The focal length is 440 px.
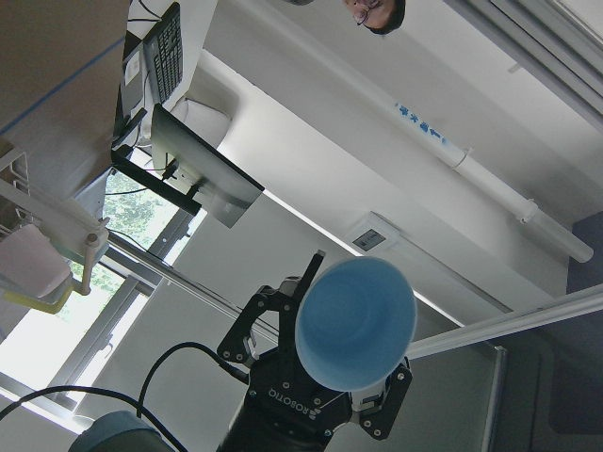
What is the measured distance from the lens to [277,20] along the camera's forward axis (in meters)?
2.382

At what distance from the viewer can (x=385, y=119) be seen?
2.586m

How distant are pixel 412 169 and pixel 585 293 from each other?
6.172ft

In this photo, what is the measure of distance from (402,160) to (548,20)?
213.3cm

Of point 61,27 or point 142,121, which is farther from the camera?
point 142,121

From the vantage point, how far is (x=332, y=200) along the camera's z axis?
2.813 m

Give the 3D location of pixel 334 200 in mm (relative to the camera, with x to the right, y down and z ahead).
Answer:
(205, -182, 2804)

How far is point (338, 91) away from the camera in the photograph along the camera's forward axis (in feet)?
8.323

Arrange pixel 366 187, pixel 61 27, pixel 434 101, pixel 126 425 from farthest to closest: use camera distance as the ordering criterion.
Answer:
1. pixel 434 101
2. pixel 366 187
3. pixel 61 27
4. pixel 126 425

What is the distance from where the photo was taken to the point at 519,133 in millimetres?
2753

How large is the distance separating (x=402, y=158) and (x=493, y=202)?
677mm

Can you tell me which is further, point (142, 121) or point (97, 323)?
point (97, 323)

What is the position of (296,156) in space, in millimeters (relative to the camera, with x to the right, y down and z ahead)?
(-34, -433, 2639)

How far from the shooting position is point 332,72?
8.092 ft

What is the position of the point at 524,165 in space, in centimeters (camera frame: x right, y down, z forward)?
(146.9, -41.8, 289.0)

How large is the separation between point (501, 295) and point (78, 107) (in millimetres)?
2777

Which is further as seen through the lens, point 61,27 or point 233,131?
point 233,131

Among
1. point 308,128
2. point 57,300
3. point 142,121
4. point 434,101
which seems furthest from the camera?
point 434,101

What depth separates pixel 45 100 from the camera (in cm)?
63.3

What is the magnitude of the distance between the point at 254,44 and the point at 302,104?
0.428 meters

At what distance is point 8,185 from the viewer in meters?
0.605

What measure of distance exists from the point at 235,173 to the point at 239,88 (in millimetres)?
1510

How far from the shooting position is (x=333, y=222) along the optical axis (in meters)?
2.992
